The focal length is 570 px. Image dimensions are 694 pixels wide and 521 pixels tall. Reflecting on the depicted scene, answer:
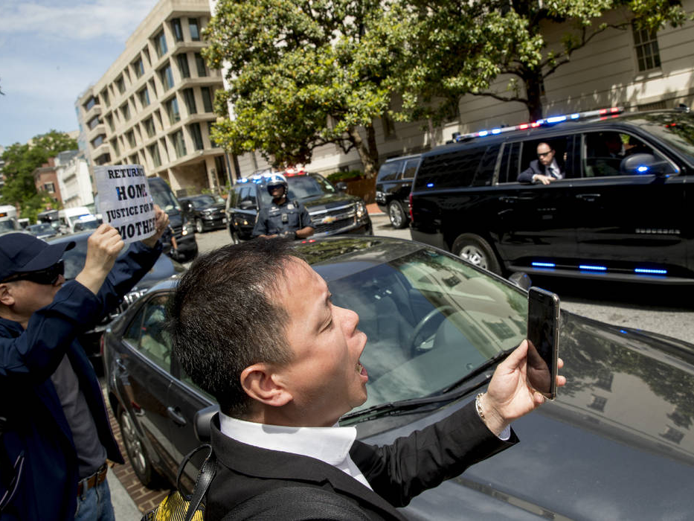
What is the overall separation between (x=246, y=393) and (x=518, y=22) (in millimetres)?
16278

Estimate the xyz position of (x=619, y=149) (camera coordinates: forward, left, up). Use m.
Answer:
(6.21, -2.96, 1.20)

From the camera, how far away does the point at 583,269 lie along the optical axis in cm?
639

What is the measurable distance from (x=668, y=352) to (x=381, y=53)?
1877 cm

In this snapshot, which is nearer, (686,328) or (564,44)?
(686,328)

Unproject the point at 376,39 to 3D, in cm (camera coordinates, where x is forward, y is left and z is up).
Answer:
(2006, -105, 780)

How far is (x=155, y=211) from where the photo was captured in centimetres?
296

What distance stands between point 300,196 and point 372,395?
11.2 meters

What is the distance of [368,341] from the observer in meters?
2.86

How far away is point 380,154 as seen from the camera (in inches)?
1122

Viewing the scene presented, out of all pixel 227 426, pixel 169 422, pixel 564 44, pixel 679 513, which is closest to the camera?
pixel 227 426

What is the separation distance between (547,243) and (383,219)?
470 inches

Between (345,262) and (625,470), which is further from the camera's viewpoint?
(345,262)

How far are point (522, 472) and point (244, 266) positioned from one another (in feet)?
4.61

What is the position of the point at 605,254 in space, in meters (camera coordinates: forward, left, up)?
(6.11, -2.76, 0.06)

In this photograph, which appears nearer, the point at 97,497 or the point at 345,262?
the point at 97,497

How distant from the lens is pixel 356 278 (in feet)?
10.6

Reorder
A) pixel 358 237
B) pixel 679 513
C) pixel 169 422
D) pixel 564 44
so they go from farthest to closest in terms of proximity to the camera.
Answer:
pixel 564 44, pixel 358 237, pixel 169 422, pixel 679 513

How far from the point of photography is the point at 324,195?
1365cm

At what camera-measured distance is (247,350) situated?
1.15 meters

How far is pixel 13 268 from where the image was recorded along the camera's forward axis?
7.01 feet

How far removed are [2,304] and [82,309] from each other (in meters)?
0.51

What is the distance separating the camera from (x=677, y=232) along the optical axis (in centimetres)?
546
